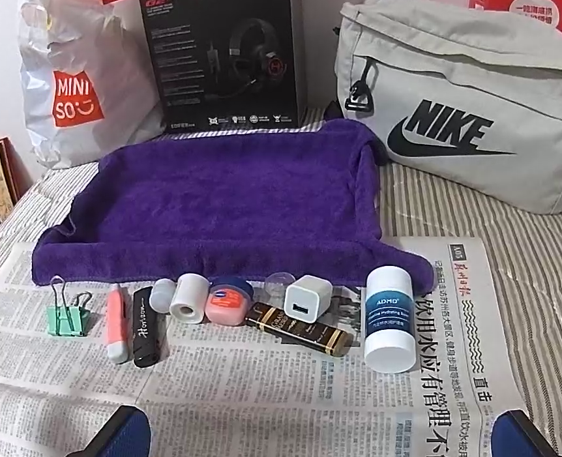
* **nearest to cam (the point at column 366, row 332|the point at column 286, row 247):** point at column 366, row 332
* **the point at column 517, row 323 distance to camera (meters):** 0.279
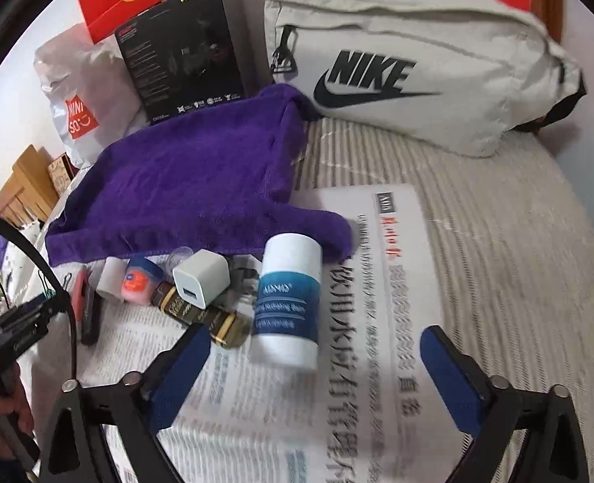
* **nearest to cam (the point at column 490, row 291|the point at column 518, row 233):** point at column 490, row 291
* **the point at column 407, row 208 distance to camera (meters):** 0.179
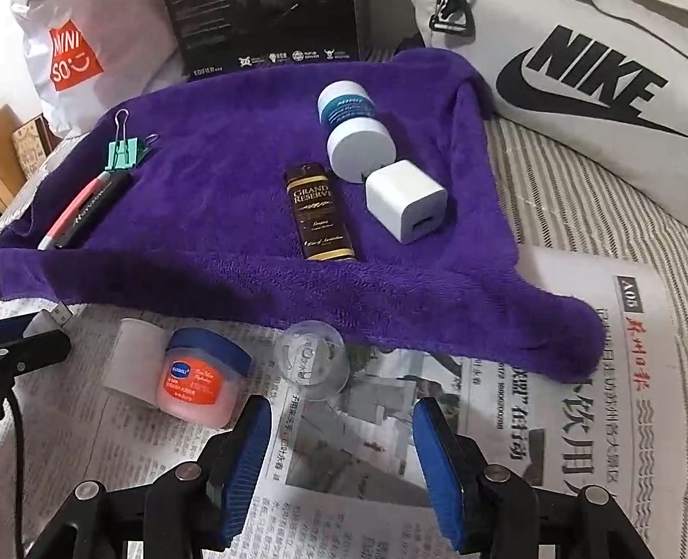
* **nearest to cam (the point at column 115, row 401|the point at column 247, row 170):** point at column 115, row 401
* **the point at column 362, row 30 distance to camera (meters):** 0.311
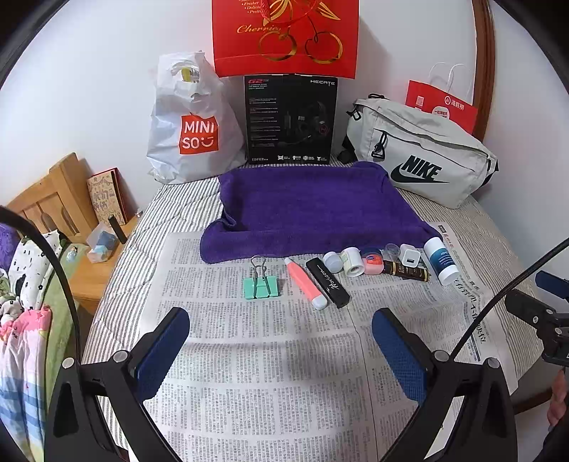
* **the point at column 405, row 321 distance to camera (meters):** 0.230
